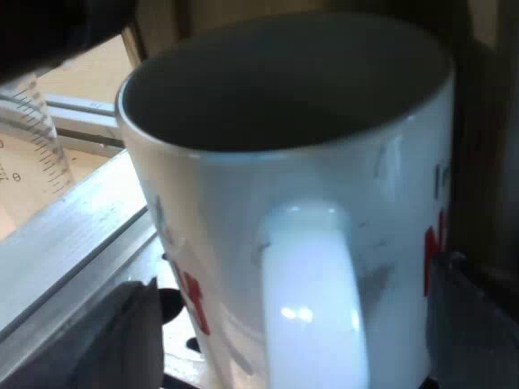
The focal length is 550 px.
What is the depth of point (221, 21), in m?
0.19
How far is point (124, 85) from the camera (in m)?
0.14
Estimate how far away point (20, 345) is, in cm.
20.2
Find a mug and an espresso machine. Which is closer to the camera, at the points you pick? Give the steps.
Mug: pixel (266, 193), depth ≈ 10.6 cm
Espresso machine: pixel (500, 244), depth ≈ 18.3 cm
Depths: 10.6 < 18.3
Closer: mug
